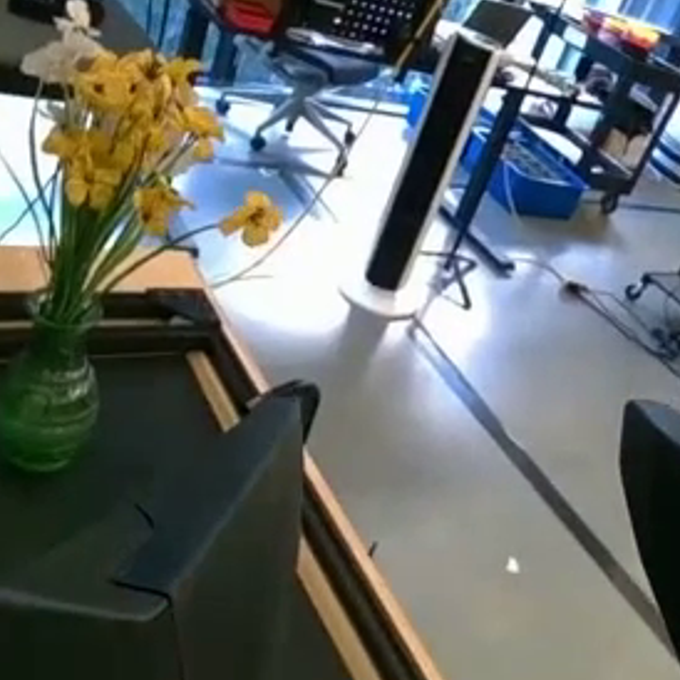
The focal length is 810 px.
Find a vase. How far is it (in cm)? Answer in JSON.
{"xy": [48, 403], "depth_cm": 56.0}
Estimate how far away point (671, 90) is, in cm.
421.7
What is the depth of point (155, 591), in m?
0.059
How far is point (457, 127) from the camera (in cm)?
254.0
